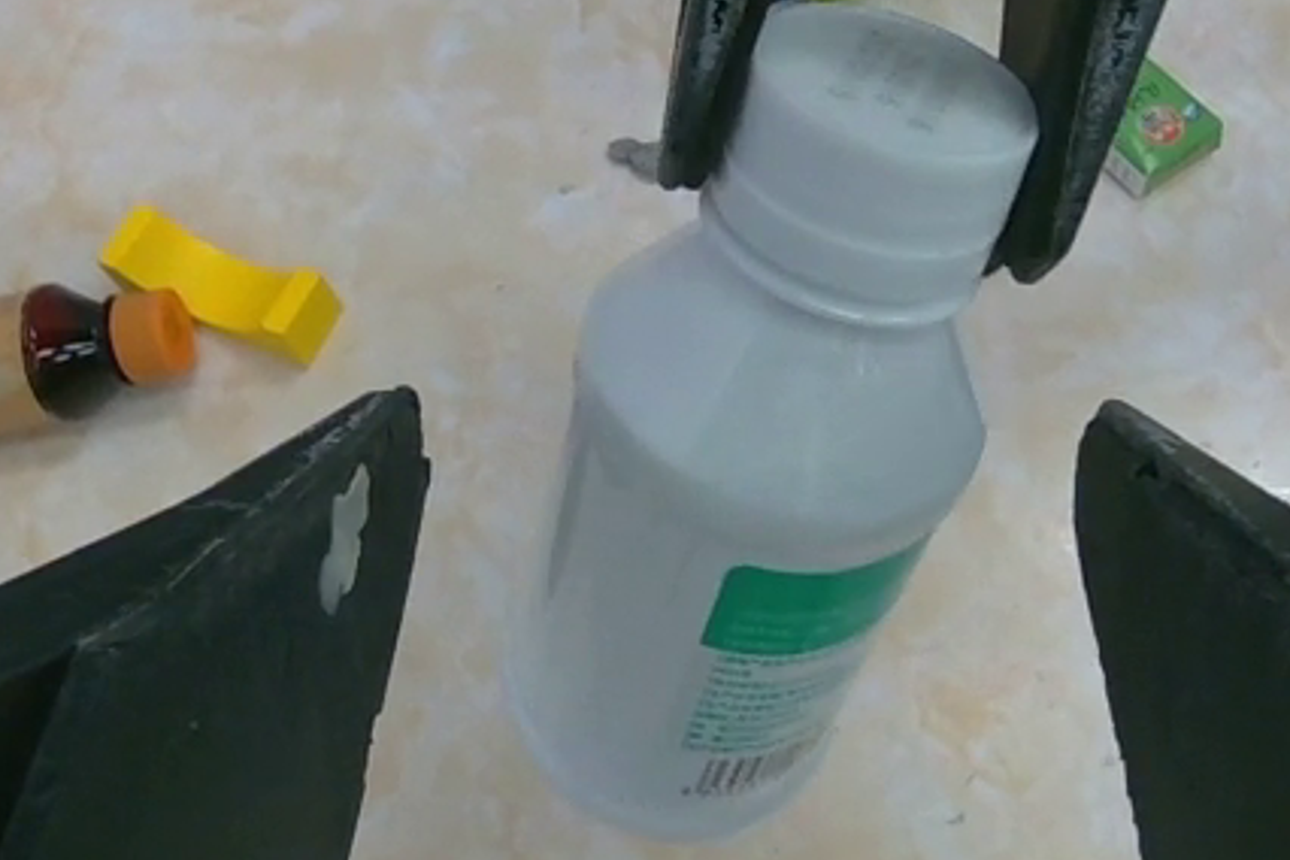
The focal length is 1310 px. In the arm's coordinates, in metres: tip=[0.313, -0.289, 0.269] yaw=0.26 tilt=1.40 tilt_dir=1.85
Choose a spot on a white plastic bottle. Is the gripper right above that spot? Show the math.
White plastic bottle: pixel (773, 449)
Going straight down, the gripper lands at: (736, 436)
Error right in the image ≈ 0.006 m
Error up in the image ≈ -0.012 m
Image right, in the arm's axes = (cos(yaw), sin(yaw)) = (cos(0.26), sin(0.26)) = (0.966, 0.257)
Image up, in the arm's axes = (-sin(yaw), cos(yaw)) = (-0.257, 0.966)
Move = error right × image right + error up × image up = 0.006 × (0.966, 0.257) + (-0.012) × (-0.257, 0.966) = (0.009, -0.010) m
New position = tip + move = (0.313, -0.289) + (0.009, -0.010) = (0.322, -0.299) m
Length of the move = √(0.009² + (-0.010)²) = 0.013 m
Lined up (within 0.02 m)? 0.013 < 0.02, so yes
